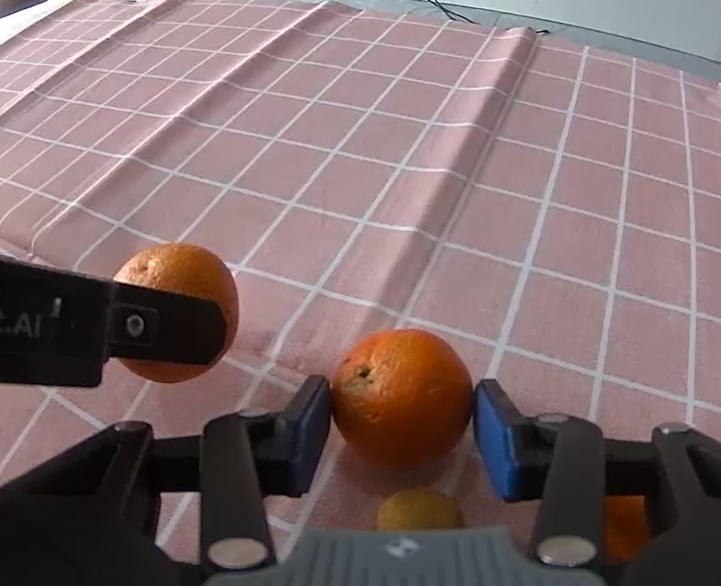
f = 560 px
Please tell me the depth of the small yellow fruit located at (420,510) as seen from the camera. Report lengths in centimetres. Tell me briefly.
I'd estimate 13.9 centimetres.
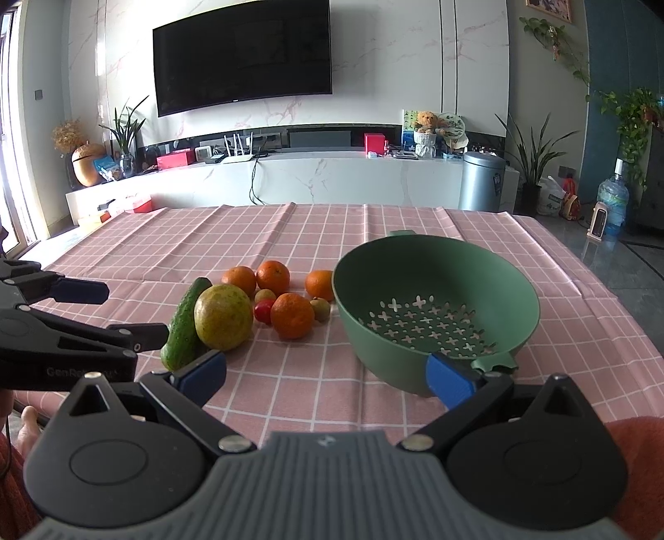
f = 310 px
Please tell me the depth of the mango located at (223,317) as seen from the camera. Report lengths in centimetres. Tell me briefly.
I'd estimate 28.2 centimetres.
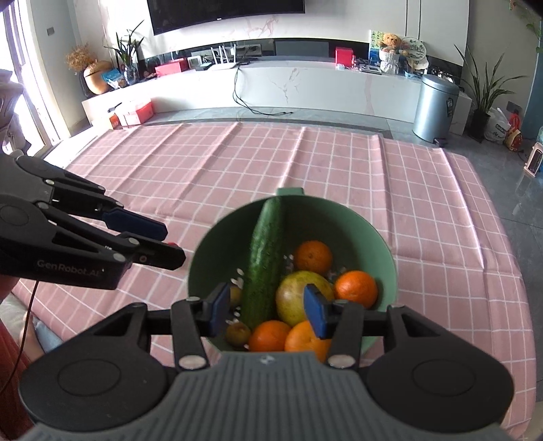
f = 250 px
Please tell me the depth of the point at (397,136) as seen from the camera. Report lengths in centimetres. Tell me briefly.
I'd estimate 132.0 centimetres.
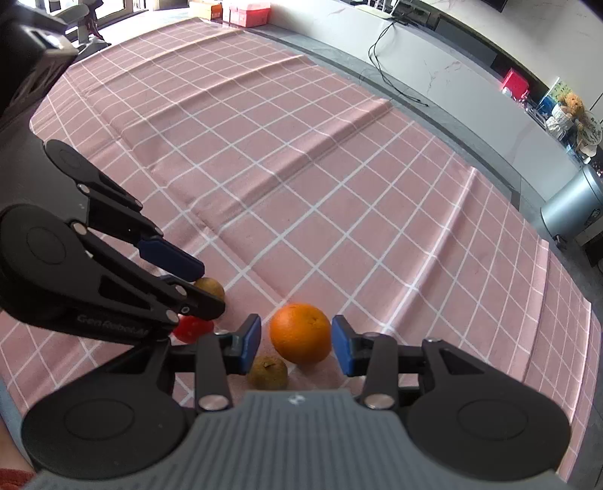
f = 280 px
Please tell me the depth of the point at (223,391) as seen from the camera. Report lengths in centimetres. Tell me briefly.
I'd estimate 6.1 centimetres.
